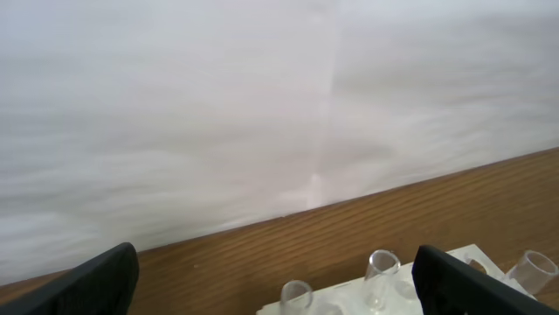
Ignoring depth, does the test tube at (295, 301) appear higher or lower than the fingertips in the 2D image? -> Lower
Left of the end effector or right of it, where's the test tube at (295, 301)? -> Right
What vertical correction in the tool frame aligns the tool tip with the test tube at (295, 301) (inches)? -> Down by 3.6 inches
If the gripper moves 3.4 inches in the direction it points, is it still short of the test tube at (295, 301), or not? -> No
